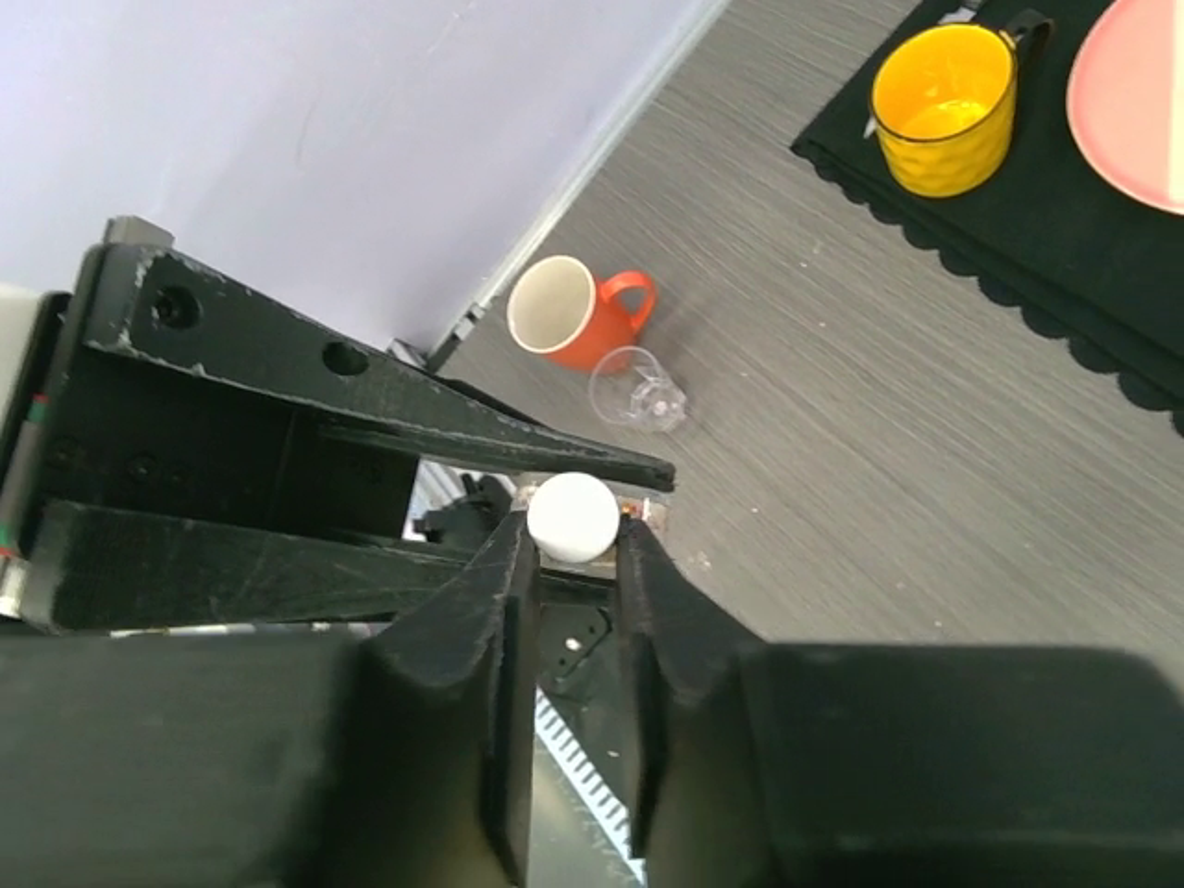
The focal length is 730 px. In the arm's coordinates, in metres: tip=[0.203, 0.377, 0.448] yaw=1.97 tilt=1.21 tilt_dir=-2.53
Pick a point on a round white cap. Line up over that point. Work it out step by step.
Round white cap: at (572, 517)
Going straight down, the gripper lands at: (886, 617)
Gap right in the picture: about 0.010 m, ignoring height (the point only appears left of the landing spot because of the viewpoint)
Gap up in the picture: about -0.001 m
Picture right, in the arm's axes = (cos(yaw), sin(yaw)) = (cos(1.97), sin(1.97)) = (-0.389, 0.921)
Picture up, in the arm's axes = (-sin(yaw), cos(yaw)) = (-0.921, -0.389)
Move = gap right * picture right + gap up * picture up = 0.010 * (-0.389, 0.921) + (-0.001) * (-0.921, -0.389) = (-0.003, 0.010) m
Goal = tip + move = (0.203, 0.377) + (-0.003, 0.010) = (0.200, 0.387) m
Length of the move = sqrt((-0.003)^2 + 0.010^2) = 0.010 m
Lined up before the move (within 0.02 m)? 0.010 < 0.02, so yes
